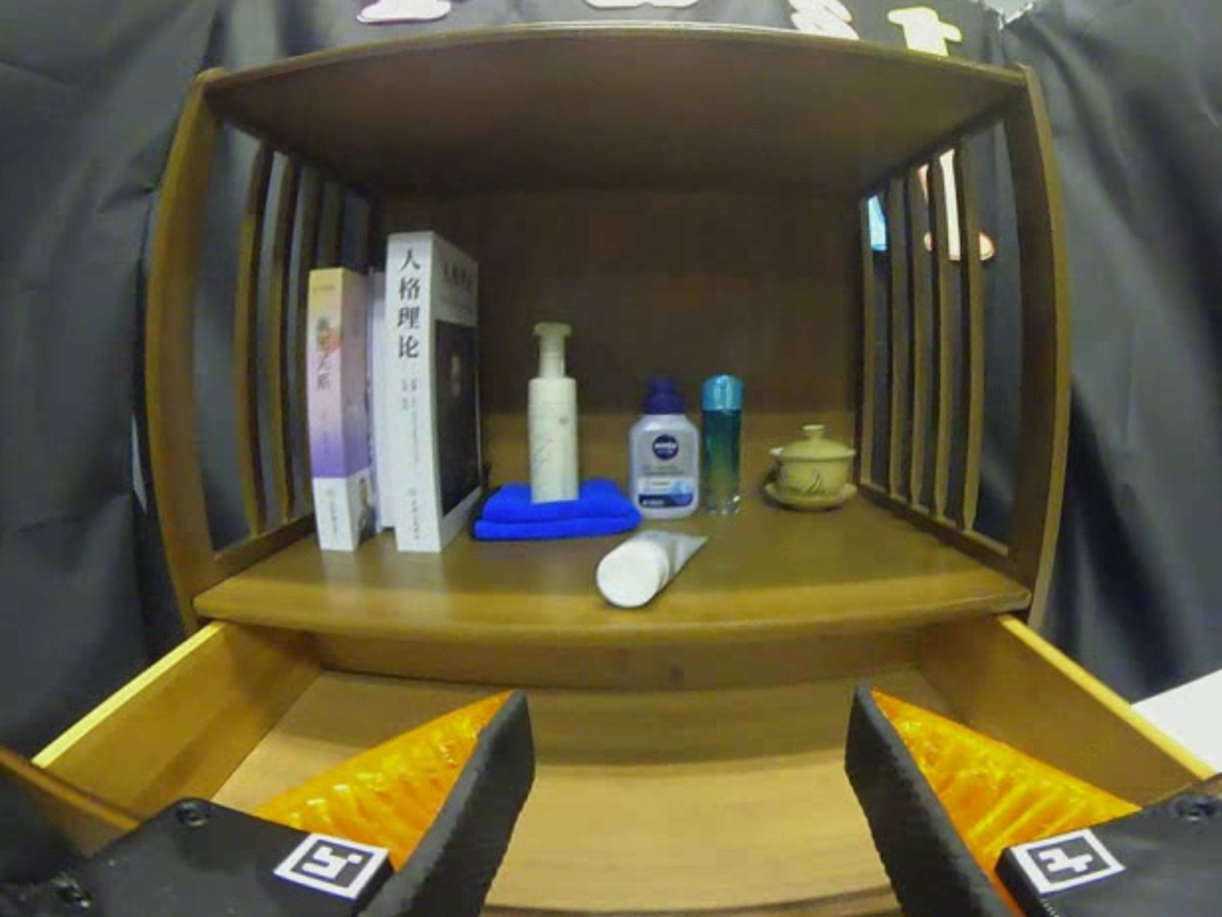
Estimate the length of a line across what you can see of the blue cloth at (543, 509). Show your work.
Actual size: about 12.6 cm
Endpoints: (479, 514), (634, 504)
Size in the image = sqrt((634 - 479)^2 + (514 - 504)^2) = 155 px
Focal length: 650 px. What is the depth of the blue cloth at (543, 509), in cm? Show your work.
Depth = focal length * actual size / size in the image = 650 * 12.6 / 155 = 52.8 cm
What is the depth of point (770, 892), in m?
0.24
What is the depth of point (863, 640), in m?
0.47
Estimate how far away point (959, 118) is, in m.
0.41
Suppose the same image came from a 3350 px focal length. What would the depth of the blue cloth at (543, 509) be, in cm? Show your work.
Depth = focal length * actual size / size in the image = 3350 * 12.6 / 155 = 272.3 cm
